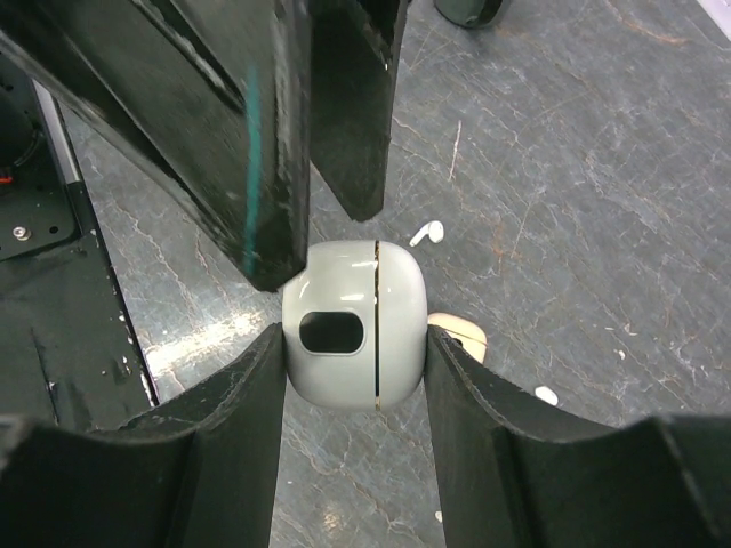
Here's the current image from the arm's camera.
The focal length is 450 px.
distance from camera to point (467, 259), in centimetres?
I'd estimate 38.5 centimetres.
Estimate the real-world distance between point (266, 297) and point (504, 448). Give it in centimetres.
About 30.3 centimetres, straight-line.
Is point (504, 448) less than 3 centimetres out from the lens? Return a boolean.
false
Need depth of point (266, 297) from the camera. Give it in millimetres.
Roughly 352 millimetres.
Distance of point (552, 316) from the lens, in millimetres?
Point (552, 316) sits about 378 millimetres away.
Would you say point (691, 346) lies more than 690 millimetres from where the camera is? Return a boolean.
false
